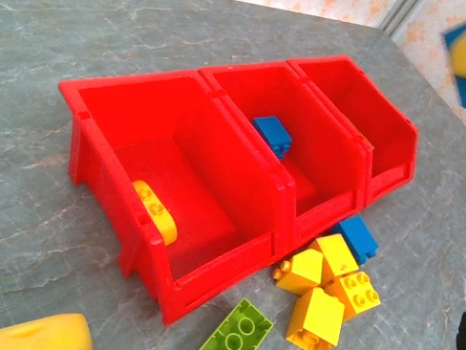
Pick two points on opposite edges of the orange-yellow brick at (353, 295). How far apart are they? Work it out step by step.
Actual size ≈ 3.2 cm
Edges: (343, 276), (361, 311)
Size in pixels = √((361 - 343)² + (311 - 276)²) = 39 px
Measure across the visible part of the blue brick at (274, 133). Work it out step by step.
Actual size ≈ 4.6 cm
Edges: (262, 117), (287, 151)
Size in pixels = √((287 - 262)² + (151 - 117)²) = 42 px
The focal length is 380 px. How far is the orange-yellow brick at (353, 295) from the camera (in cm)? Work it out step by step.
Distance = focal length · actual size / size in pixels = 380 · 3.2 / 39 = 31.2 cm
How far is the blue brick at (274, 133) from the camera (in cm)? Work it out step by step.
Distance = focal length · actual size / size in pixels = 380 · 4.6 / 42 = 41.6 cm
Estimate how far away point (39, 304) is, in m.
0.249
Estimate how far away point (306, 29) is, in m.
0.678
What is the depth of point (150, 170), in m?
0.347
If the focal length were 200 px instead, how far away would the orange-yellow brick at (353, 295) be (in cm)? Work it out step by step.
Distance = focal length · actual size / size in pixels = 200 · 3.2 / 39 = 16.4 cm
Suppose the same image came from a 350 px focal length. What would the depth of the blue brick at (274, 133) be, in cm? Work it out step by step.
Distance = focal length · actual size / size in pixels = 350 · 4.6 / 42 = 38.3 cm
